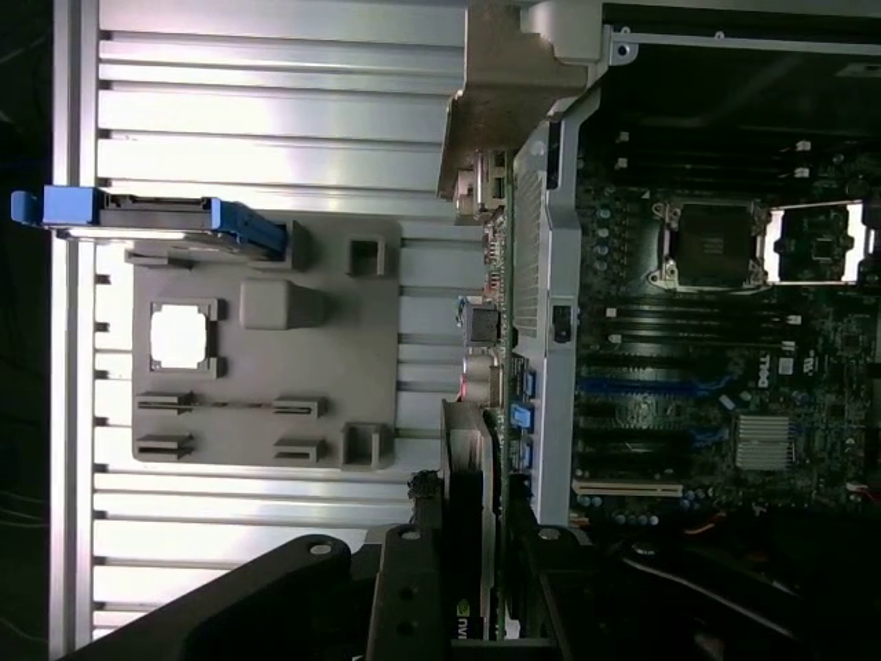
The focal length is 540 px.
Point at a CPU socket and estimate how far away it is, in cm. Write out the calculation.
Pixel: (708, 247)
Endpoints: (659, 244), (758, 247)
Apparent size = sqrt((758 - 659)^2 + (247 - 244)^2) = 99 px
True size: about 8.1 cm
Distance = focal length * true size / apparent size = 540 * 8.1 / 99 = 44.2 cm
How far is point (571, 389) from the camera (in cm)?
28.6
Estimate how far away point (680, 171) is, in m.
0.429
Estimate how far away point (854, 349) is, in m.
0.440
